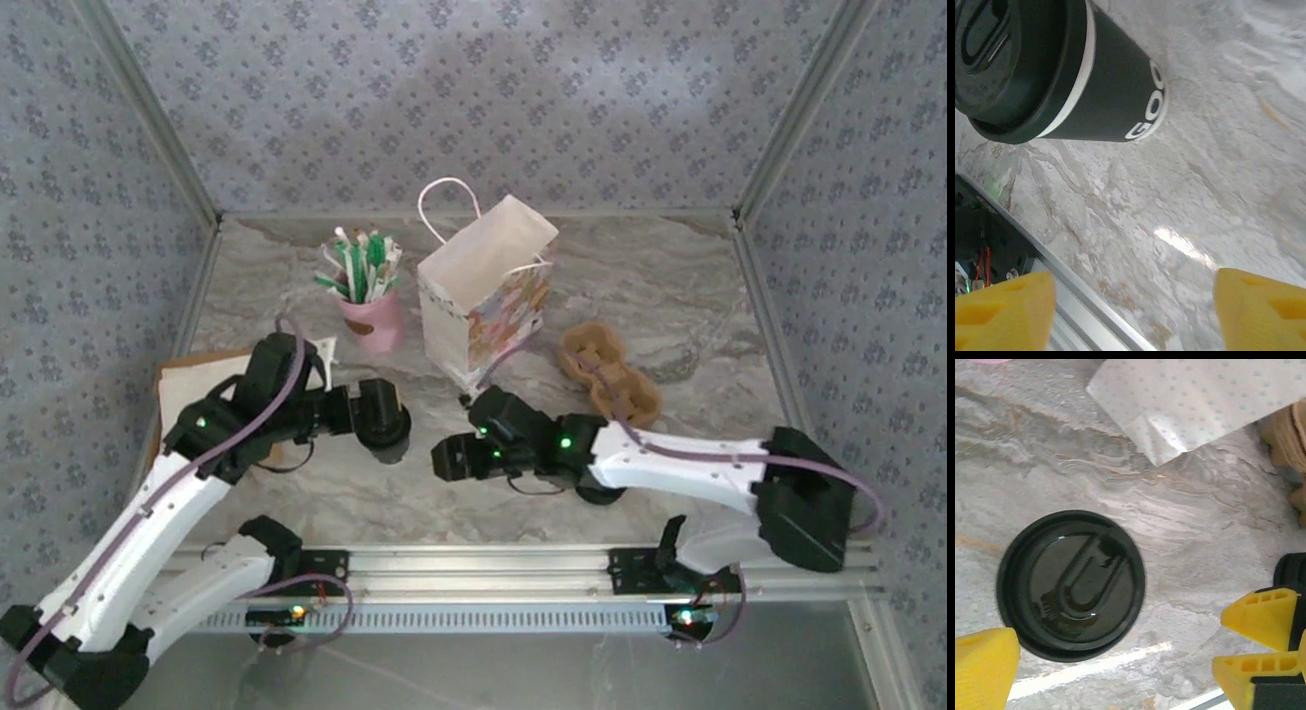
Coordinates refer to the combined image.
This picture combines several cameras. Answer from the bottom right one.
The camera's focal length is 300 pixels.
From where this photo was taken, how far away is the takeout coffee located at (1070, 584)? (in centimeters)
About 16.4 cm.
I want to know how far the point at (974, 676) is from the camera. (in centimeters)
About 7.6 cm from the camera.
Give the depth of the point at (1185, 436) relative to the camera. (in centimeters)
About 26.3 cm from the camera.
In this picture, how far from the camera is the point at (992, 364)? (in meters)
0.273 m or so.
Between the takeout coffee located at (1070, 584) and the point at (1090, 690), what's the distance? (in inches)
Somewhere around 6.8 in.
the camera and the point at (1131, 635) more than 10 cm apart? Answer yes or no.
Yes.
